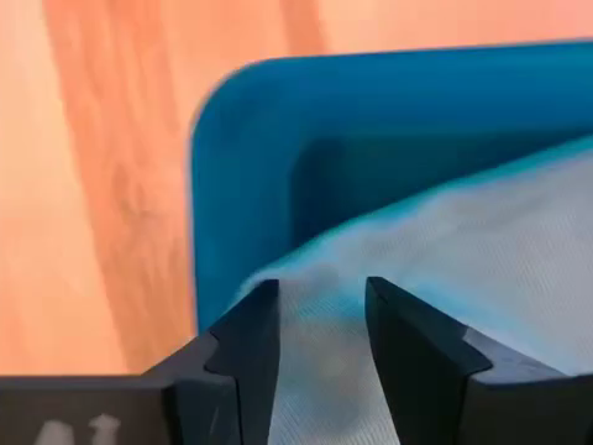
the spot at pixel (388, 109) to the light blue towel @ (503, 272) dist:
0.066 m
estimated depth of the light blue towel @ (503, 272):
0.133 m
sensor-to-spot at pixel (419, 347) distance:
0.072 m
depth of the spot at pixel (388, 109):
0.133 m
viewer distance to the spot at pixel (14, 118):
0.158 m
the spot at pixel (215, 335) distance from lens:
0.072 m
